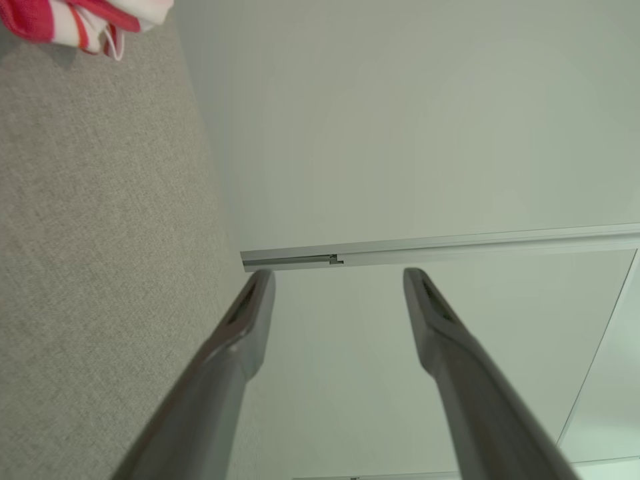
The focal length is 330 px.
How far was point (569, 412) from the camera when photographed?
2.739 feet

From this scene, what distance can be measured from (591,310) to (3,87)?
0.946m

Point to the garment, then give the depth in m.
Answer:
(74, 20), 0.121 m

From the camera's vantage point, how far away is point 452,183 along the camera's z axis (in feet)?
1.915

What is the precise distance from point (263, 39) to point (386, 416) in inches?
36.49

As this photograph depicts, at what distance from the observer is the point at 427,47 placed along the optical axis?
1.620 ft

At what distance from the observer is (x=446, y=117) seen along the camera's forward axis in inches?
20.99

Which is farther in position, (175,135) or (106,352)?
(175,135)

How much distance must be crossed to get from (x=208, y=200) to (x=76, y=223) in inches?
7.00

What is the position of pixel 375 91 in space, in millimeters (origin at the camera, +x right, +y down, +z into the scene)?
(89, -243, 528)

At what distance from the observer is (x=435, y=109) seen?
1.736ft

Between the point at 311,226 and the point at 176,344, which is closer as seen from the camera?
the point at 176,344

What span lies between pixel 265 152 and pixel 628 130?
63.5cm

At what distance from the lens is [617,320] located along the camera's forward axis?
27.20 inches

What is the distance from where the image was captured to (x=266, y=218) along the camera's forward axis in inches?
25.97

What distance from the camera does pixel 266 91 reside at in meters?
0.551

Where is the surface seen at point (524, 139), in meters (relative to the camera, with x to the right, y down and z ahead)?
(0.351, -0.174, 0.536)

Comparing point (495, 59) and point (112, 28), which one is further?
point (495, 59)
